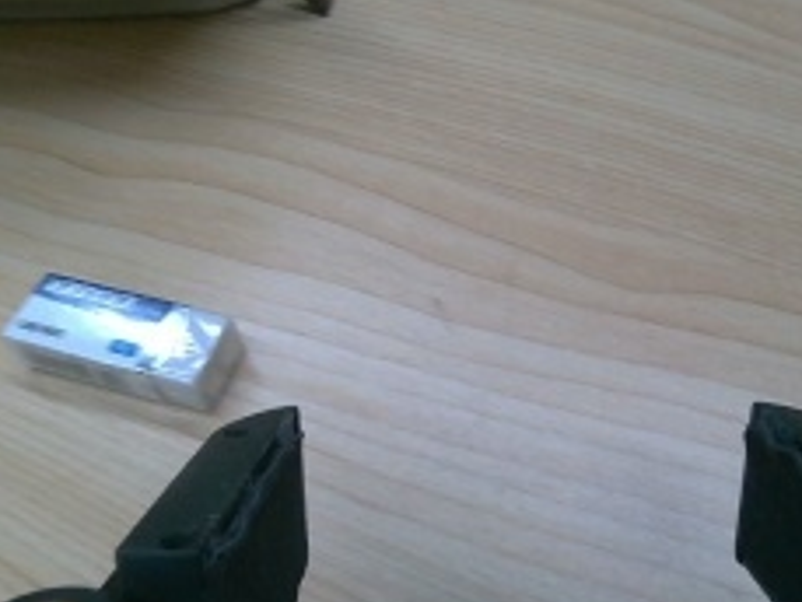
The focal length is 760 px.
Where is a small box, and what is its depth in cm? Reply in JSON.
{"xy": [131, 341], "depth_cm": 14.9}
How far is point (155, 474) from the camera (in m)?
0.15
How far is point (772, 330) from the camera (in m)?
0.16
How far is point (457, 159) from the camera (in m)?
0.19
